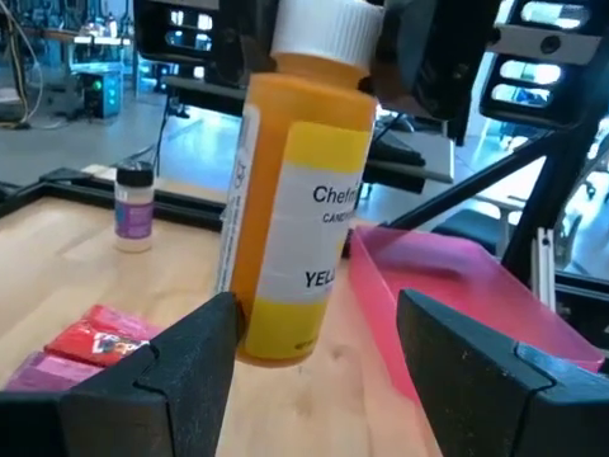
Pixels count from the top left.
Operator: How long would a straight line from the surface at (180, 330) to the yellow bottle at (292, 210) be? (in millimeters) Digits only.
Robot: 36
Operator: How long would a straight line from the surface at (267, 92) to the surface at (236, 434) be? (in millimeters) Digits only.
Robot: 286
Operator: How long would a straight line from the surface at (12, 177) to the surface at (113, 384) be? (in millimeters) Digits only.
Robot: 3378
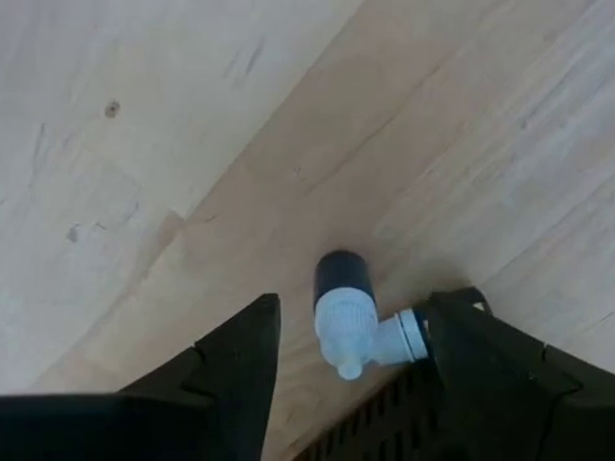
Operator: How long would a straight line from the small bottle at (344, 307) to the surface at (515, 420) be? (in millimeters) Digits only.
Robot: 50
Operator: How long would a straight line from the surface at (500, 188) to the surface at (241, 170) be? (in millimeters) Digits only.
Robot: 78
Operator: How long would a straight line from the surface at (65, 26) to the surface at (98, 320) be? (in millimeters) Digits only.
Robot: 96
